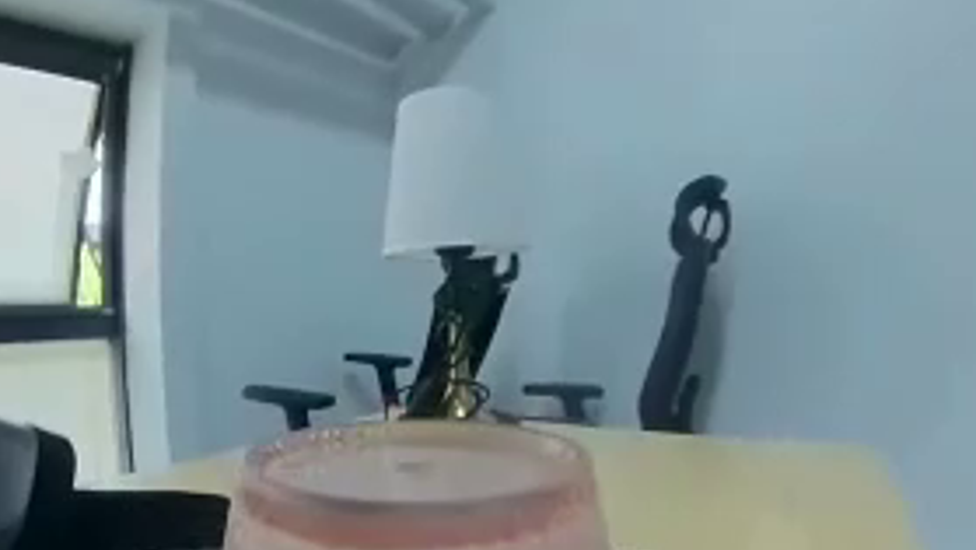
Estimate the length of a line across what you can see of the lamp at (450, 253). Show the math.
Physical size ~ 13.0 cm
Opposite edges: (386, 253), (515, 253)
Apparent size = 515 - 386 = 129 px
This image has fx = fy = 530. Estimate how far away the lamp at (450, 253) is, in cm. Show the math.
Depth = focal length * physical size / apparent size = 530 * 13.0 / 129 = 53.4 cm
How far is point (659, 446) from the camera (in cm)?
49.7
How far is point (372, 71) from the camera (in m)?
2.00
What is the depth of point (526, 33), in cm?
169.4
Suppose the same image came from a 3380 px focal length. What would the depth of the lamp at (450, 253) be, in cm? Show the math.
Depth = focal length * physical size / apparent size = 3380 * 13.0 / 129 = 340.6 cm
